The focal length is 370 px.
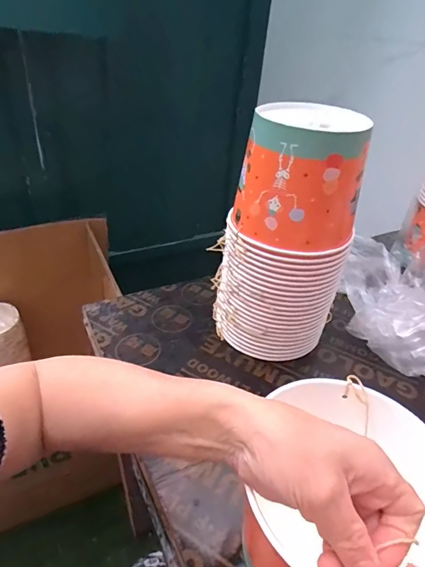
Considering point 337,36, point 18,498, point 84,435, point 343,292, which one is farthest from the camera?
point 337,36

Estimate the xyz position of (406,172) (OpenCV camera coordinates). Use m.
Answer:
(0.812, -0.465, 1.566)

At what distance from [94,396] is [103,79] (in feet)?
3.350

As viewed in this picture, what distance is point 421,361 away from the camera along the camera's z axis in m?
0.511

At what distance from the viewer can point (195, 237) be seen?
5.075 ft

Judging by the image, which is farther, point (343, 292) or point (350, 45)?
point (350, 45)

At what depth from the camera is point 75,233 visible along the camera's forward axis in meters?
1.191

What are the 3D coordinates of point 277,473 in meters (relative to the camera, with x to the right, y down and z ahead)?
(0.038, 0.112, 0.221)

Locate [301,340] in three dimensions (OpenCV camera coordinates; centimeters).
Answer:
(12.9, 8.3, 54.4)

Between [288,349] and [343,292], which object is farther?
[343,292]

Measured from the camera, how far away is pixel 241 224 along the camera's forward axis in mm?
465

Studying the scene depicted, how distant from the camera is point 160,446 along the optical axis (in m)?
0.289

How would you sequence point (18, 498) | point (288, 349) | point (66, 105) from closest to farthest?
point (288, 349)
point (18, 498)
point (66, 105)

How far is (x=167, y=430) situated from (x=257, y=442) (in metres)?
0.078

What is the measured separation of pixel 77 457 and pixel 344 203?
965mm

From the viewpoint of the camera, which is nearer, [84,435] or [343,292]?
[84,435]

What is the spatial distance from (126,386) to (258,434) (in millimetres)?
117

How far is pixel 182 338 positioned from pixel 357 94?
1.316 m

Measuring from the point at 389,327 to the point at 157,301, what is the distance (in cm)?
35.9

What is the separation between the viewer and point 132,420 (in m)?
0.286

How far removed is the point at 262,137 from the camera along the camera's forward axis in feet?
1.340

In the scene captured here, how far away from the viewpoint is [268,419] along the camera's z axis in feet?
0.778

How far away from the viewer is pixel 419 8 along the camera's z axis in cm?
125.2
